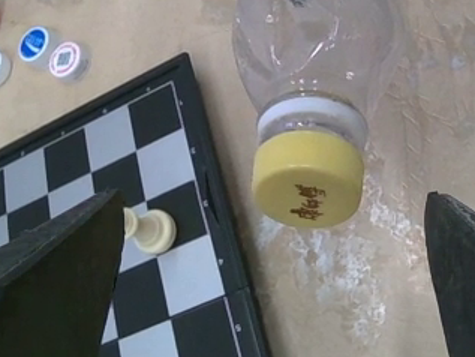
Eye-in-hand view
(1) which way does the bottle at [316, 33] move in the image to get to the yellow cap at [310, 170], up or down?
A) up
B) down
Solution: B) down
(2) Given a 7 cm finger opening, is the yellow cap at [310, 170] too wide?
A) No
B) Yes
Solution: A) No
